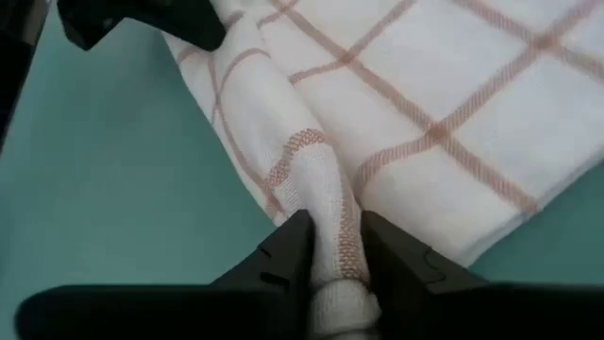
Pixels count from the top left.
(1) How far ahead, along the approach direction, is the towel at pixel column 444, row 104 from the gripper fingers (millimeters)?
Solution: 37 millimeters
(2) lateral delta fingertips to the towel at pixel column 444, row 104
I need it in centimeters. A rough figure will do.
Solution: Right 5 centimeters
